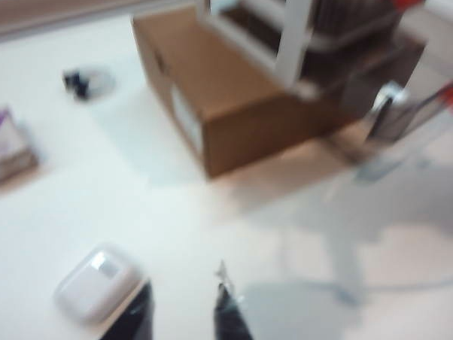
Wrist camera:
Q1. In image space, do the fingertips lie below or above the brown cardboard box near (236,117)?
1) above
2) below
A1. 2) below

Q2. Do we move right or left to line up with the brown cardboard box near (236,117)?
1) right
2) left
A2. 1) right

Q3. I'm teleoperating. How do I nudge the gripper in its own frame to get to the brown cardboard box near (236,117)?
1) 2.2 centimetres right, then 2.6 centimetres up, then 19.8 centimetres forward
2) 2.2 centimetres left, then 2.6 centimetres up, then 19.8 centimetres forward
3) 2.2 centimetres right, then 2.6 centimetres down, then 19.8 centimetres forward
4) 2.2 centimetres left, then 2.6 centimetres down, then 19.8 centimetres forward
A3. 3) 2.2 centimetres right, then 2.6 centimetres down, then 19.8 centimetres forward

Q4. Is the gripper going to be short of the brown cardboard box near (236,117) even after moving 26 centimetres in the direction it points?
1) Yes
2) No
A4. 2) No

